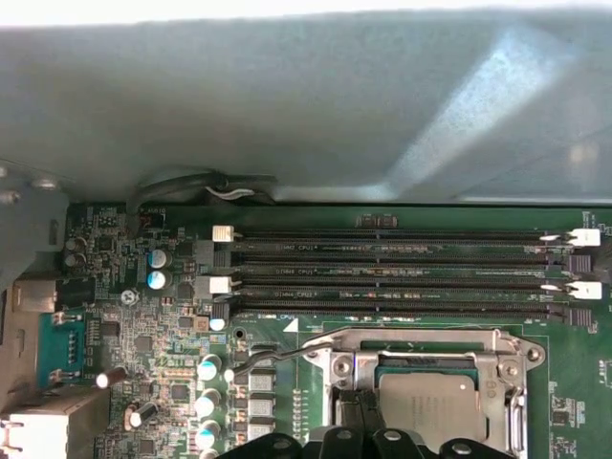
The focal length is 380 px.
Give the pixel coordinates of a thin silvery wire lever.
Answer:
(276,356)

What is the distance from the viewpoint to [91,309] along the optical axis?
6.66 inches

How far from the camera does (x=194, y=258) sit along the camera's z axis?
0.551ft

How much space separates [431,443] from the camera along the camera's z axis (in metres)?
0.152

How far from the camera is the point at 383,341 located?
0.161 meters

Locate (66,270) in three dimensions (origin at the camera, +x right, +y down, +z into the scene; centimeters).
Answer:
(-10.6, 1.6, 16.6)

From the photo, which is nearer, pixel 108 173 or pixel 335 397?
pixel 108 173

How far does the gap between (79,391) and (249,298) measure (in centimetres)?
8.0

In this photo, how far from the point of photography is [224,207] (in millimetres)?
168

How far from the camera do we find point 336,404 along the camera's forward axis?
15.2 centimetres

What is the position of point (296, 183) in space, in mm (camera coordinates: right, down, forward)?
(-4, -19, 143)

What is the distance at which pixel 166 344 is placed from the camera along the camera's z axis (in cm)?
16.7

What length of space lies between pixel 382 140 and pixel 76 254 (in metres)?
0.148

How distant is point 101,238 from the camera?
0.559 feet

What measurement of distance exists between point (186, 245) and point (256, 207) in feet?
0.117

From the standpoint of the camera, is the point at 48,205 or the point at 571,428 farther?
the point at 571,428

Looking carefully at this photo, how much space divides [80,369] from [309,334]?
0.103m

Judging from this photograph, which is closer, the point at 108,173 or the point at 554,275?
the point at 108,173
